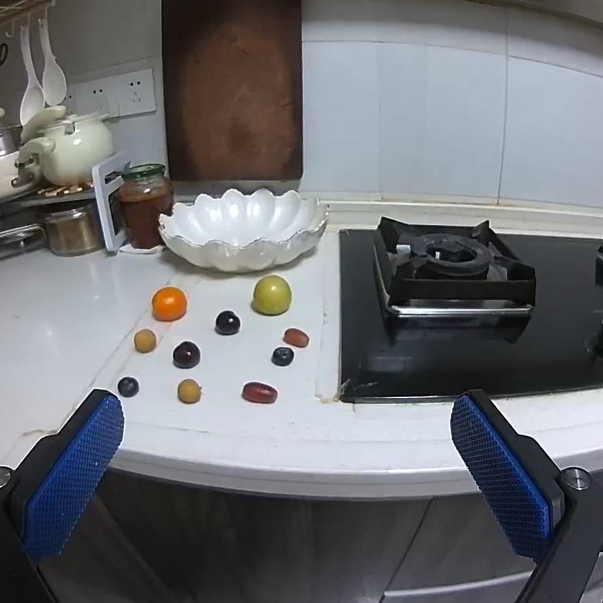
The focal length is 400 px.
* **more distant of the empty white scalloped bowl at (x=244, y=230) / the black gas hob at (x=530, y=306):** The empty white scalloped bowl.
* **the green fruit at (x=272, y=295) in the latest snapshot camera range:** 48.2 cm.
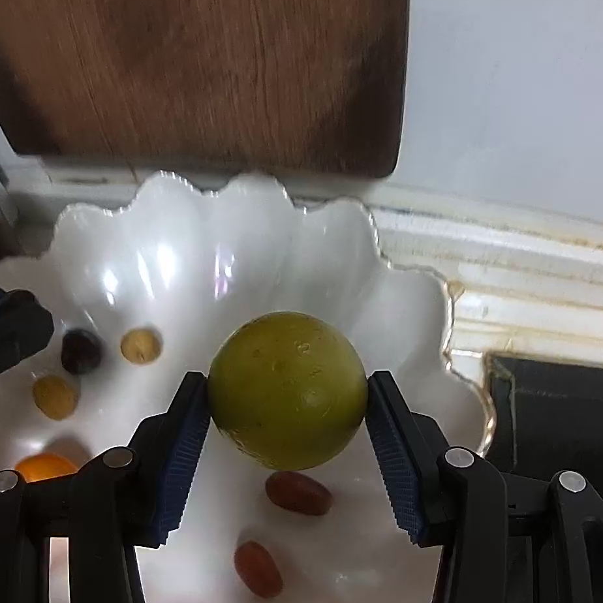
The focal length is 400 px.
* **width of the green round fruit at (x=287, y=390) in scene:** 4.5 cm.
